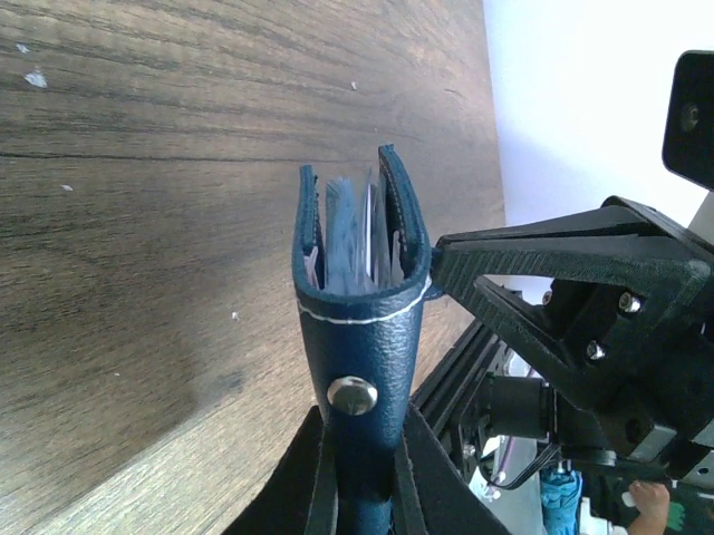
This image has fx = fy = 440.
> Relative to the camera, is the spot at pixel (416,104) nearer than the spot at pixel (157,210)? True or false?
false
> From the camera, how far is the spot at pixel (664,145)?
about 16.1 centimetres
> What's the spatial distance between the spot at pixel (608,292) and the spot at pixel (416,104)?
about 27.6 centimetres
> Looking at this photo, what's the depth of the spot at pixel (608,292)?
about 14.9 centimetres
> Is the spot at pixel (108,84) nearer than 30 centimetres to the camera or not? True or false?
true
